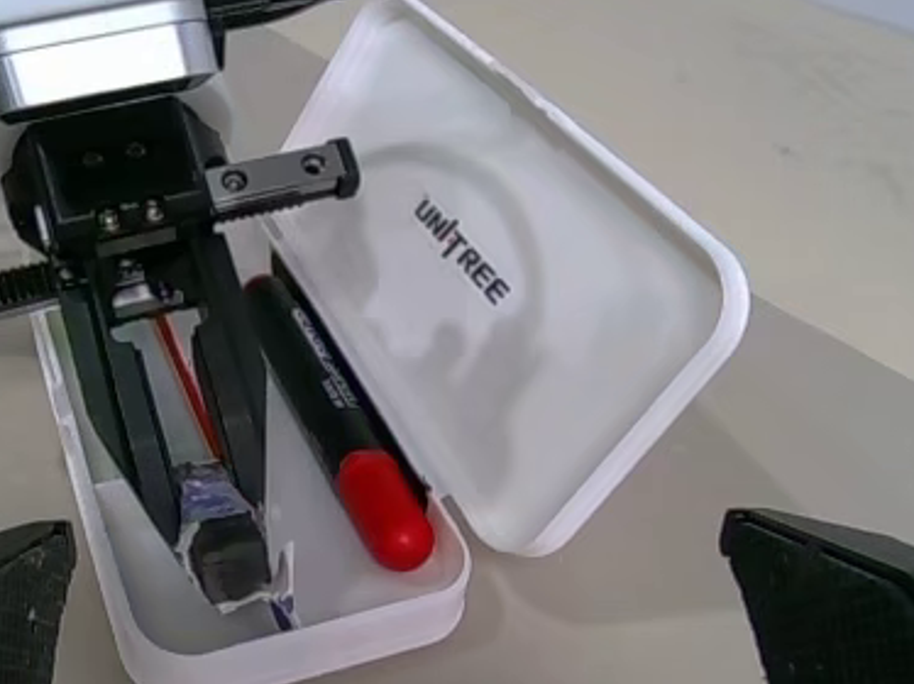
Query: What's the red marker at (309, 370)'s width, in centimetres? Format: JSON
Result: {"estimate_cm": 2.0}
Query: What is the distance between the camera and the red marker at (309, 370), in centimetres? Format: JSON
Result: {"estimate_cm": 29.0}
